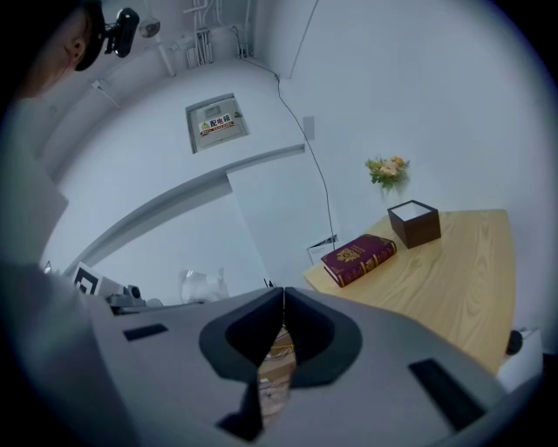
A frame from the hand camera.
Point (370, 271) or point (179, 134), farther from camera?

I think point (179, 134).

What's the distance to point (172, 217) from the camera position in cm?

Depth: 89.1 centimeters.

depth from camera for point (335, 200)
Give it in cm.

The depth is 107.9 centimeters.

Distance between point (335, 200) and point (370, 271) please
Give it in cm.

83.1 centimeters or so.

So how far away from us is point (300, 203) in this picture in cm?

Estimated at 100.7 centimeters.

